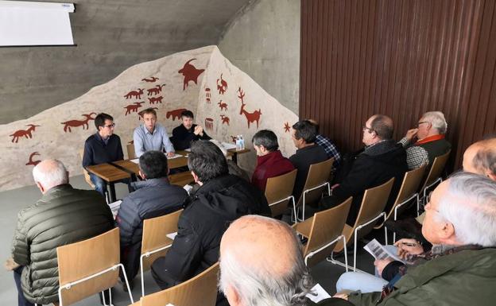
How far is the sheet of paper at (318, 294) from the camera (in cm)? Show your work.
Edges: (316, 284), (329, 297)
Physical span ≈ 10.1 cm
Span in pixels = √((329 − 316)² + (297 − 284)²) = 18 px
Focal length ≈ 340 px
Distance = focal length × physical span ÷ span in pixels = 340 × 10.1 ÷ 18 = 190.8 cm
